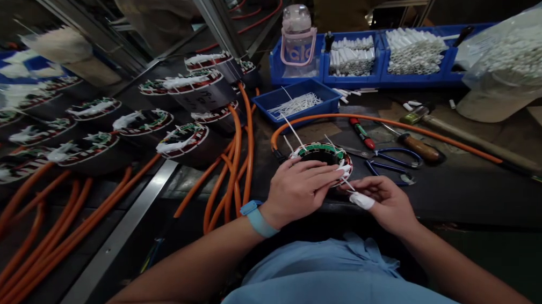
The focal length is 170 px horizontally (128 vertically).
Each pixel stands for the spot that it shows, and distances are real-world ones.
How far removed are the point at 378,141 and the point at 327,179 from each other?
0.239 m

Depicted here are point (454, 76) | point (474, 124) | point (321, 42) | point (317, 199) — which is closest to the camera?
point (317, 199)

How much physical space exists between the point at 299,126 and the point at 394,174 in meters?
0.288

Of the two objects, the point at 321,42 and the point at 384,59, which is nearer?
the point at 384,59

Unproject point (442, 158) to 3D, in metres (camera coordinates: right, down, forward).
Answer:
(0.323, 0.014, 0.258)

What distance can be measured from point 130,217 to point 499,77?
821mm

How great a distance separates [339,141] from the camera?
0.383 m

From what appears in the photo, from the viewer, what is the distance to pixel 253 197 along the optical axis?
1.150 feet

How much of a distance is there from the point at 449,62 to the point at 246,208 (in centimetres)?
63.5

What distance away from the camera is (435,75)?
0.368 meters

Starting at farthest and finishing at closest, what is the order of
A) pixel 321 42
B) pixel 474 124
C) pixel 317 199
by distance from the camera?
1. pixel 321 42
2. pixel 474 124
3. pixel 317 199

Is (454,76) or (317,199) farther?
(454,76)

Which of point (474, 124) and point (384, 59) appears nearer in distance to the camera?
point (474, 124)

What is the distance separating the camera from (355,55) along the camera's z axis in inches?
18.01

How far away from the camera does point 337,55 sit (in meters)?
0.478

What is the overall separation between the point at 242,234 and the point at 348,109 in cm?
45.6

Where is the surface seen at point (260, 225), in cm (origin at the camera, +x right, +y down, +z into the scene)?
(-1.3, 13.1, 22.8)

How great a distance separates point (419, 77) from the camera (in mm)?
384

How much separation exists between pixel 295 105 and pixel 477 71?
1.358ft

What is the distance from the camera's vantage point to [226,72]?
45.8 cm

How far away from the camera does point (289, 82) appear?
0.511 m

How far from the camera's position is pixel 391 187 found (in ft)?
0.658

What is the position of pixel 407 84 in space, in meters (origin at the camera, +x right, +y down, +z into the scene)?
(0.376, -0.251, 0.407)
